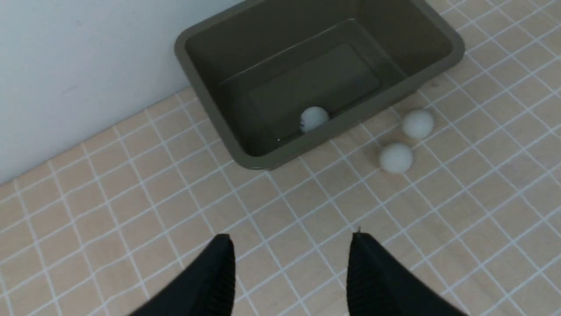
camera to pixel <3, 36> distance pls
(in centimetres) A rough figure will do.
About 40 cm

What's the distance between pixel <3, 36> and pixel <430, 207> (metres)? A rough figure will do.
About 0.50 m

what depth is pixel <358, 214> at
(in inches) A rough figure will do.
About 19 in

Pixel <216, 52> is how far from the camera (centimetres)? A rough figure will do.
About 55 cm

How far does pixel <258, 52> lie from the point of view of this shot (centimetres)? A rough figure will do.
About 59 cm

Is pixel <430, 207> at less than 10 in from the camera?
No

